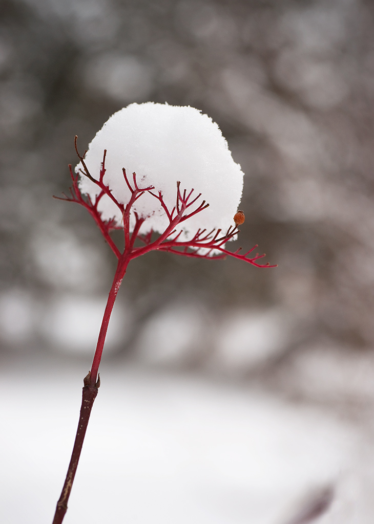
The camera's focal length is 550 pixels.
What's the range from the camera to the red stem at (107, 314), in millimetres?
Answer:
129 mm.
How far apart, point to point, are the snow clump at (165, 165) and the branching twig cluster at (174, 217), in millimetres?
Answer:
15 mm.
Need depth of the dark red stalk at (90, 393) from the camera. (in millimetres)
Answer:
124 mm.
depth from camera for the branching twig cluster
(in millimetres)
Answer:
139 mm.
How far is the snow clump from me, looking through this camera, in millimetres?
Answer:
129 mm.
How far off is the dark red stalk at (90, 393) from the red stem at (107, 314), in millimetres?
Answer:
18 mm.
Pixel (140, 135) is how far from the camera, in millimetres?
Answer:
132 mm.
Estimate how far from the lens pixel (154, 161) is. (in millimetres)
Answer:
129 mm.
